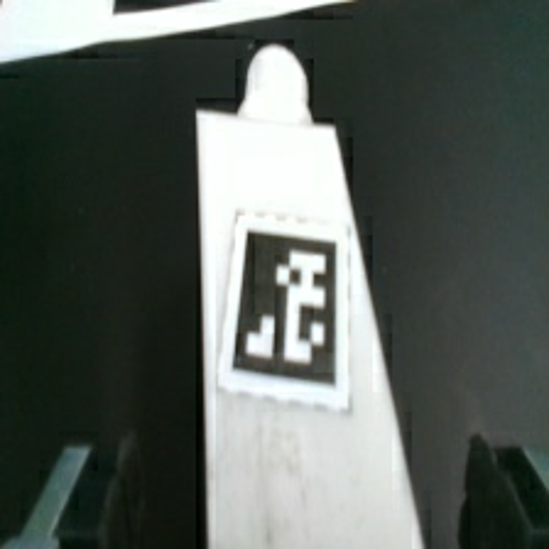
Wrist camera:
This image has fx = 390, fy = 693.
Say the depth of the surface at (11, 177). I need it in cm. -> 14.0
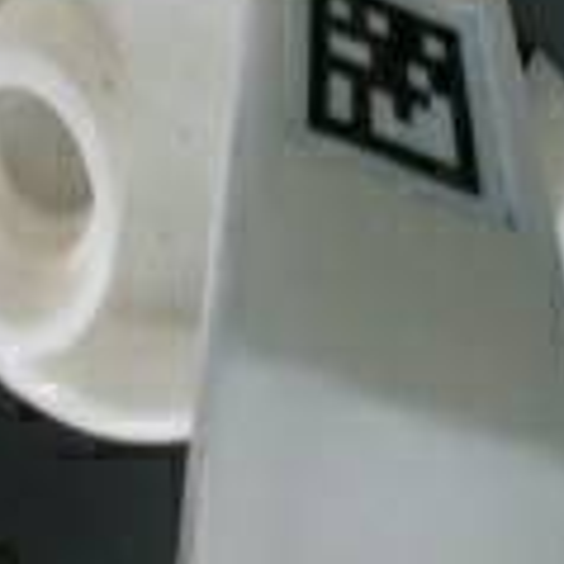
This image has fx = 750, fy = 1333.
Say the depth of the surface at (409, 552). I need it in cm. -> 6.9
